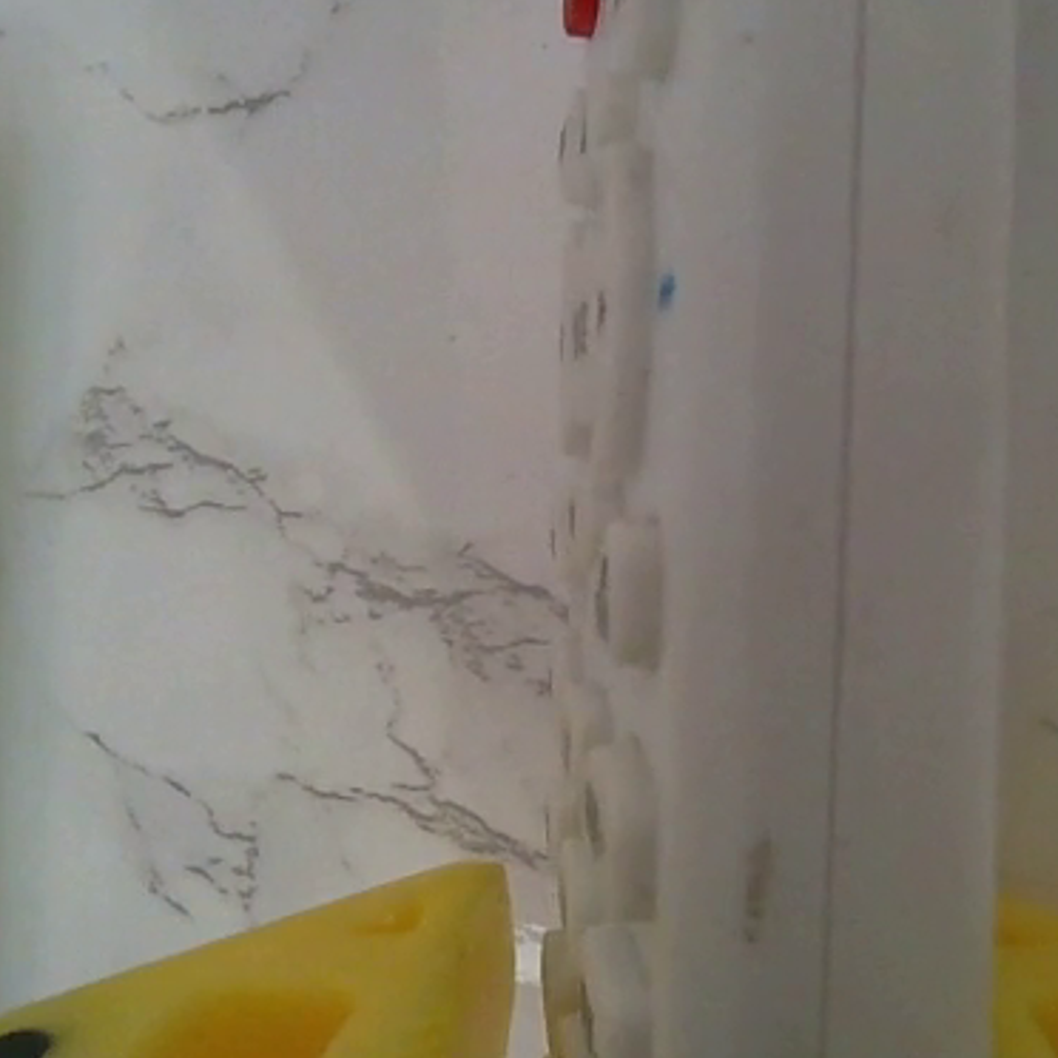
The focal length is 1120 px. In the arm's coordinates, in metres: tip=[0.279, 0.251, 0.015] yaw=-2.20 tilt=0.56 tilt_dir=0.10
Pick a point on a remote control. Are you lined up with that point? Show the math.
Remote control: at (789, 129)
Going straight down, the gripper lands at: (722, 901)
Offset right in the picture ≈ 0.019 m
Offset up in the picture ≈ 0.054 m
Picture right, in the arm's axes = (cos(yaw), sin(yaw)) = (cos(-2.20), sin(-2.20)) = (-0.589, -0.808)
Picture up, in the arm's axes = (-sin(yaw), cos(yaw)) = (0.808, -0.589)
Move = offset right × picture right + offset up × picture up = 0.019 × (-0.589, -0.808) + 0.054 × (0.808, -0.589) = (0.032, -0.047) m
Target = tip + move = (0.279, 0.251) + (0.032, -0.047) = (0.311, 0.204) m
Length of the move = √(0.032² + (-0.047)²) = 0.057 m
Lined up (within 0.02 m)? 0.057 ≥ 0.02, so no
